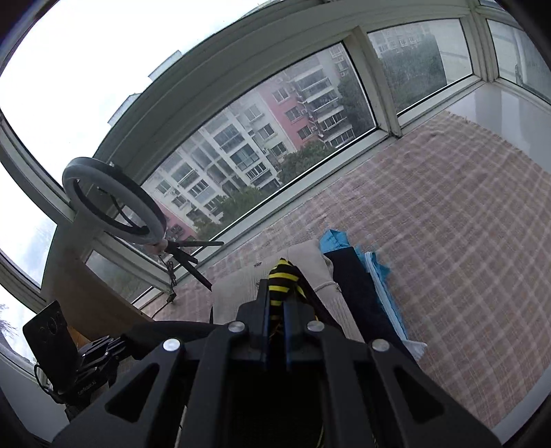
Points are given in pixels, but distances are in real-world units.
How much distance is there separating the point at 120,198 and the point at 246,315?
29.0 centimetres

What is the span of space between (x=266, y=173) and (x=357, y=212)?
0.275 meters

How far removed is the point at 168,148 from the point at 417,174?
0.579 metres

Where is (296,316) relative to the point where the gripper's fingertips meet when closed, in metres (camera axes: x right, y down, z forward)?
(0.008, 0.002, -0.043)

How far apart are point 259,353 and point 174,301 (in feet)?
2.312

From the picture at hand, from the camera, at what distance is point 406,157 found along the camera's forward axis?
458 millimetres

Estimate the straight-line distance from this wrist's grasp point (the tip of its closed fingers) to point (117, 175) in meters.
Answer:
0.279

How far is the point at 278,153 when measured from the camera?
551 mm

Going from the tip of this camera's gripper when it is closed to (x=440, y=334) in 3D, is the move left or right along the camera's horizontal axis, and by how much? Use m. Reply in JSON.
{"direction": "right", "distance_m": 0.255}

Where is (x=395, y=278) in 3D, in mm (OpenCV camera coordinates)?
(212, 91, 326)

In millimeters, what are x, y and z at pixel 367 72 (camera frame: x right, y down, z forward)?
(233, -394, 393)

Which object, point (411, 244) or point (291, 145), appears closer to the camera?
point (411, 244)

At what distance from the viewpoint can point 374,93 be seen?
435mm

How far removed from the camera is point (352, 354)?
6.3 cm

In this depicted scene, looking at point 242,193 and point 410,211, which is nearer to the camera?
point 410,211

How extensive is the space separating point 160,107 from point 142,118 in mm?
48

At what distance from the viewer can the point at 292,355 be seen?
0.065m

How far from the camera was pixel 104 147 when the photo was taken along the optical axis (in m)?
0.330

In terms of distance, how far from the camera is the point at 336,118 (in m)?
0.514

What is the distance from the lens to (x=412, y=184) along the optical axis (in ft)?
1.337

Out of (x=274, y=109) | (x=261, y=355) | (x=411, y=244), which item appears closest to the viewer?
(x=261, y=355)

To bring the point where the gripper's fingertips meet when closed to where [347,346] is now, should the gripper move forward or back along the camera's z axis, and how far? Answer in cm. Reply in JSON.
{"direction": "back", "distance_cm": 6.4}

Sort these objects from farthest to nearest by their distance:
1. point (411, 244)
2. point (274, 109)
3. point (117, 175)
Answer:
point (274, 109), point (411, 244), point (117, 175)

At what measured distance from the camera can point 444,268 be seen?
0.275m

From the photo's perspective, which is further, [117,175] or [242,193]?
[242,193]

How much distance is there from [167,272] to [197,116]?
577mm

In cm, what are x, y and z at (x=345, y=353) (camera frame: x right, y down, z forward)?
(2.4, 4.4, 6.1)
